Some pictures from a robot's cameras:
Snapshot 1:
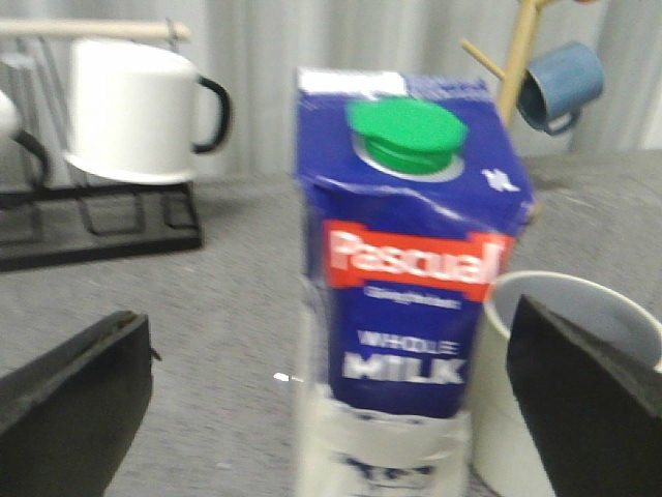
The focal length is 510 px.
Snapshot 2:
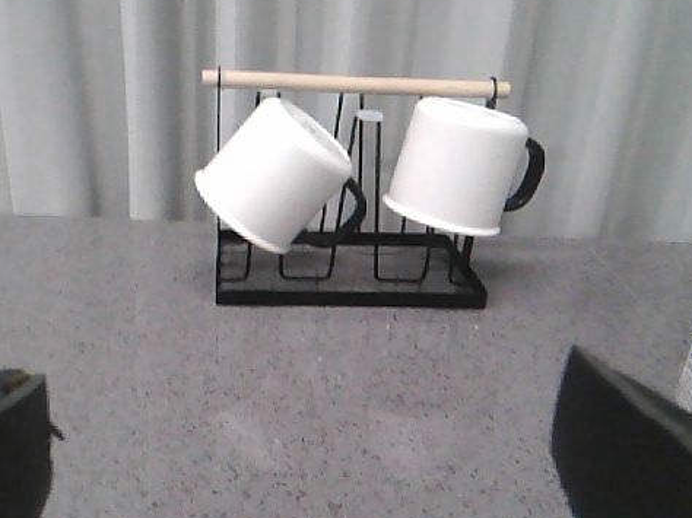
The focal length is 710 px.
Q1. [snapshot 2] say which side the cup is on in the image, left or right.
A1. Right

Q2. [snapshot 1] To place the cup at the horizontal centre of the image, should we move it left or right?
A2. Right

